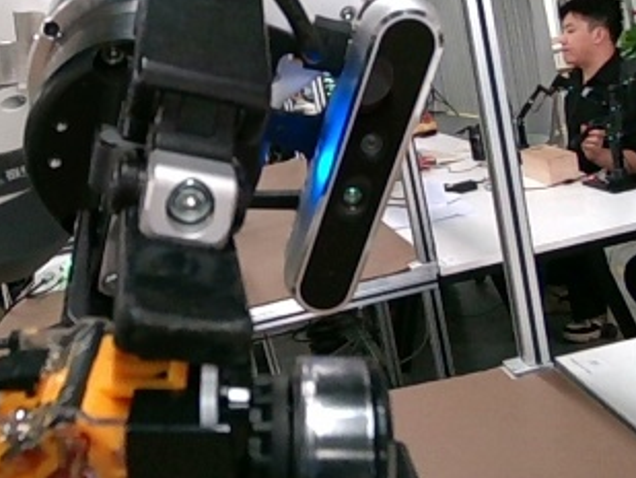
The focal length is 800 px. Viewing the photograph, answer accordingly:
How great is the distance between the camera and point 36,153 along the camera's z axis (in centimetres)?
21.6

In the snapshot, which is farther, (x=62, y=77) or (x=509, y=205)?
(x=509, y=205)

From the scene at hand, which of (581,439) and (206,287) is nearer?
(206,287)

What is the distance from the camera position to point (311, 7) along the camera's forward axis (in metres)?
0.238

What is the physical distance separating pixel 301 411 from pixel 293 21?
115 mm

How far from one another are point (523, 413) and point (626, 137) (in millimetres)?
1728

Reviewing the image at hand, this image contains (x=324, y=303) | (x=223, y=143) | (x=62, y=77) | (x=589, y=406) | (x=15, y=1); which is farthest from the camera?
(x=589, y=406)

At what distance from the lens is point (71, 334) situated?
136mm

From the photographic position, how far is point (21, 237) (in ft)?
1.092

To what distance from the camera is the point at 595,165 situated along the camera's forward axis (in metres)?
2.711

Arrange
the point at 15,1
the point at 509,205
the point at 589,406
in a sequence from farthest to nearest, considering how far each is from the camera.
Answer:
the point at 509,205 → the point at 589,406 → the point at 15,1

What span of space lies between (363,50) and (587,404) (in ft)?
3.632

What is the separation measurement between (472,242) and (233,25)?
204.7cm

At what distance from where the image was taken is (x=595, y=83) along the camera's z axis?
2833 millimetres

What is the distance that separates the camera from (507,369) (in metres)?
1.363

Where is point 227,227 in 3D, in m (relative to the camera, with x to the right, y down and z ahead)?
(-0.016, -0.002, 0.143)

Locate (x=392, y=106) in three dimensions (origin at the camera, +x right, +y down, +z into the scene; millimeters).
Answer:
(20, -36, 217)

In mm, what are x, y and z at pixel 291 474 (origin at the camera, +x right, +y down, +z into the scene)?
(-4, 36, 126)

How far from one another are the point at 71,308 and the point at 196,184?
62mm

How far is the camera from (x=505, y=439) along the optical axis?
1.154m

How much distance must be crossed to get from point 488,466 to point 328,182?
0.953 m

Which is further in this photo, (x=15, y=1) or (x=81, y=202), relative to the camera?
(x=15, y=1)

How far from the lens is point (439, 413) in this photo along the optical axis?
1267 millimetres
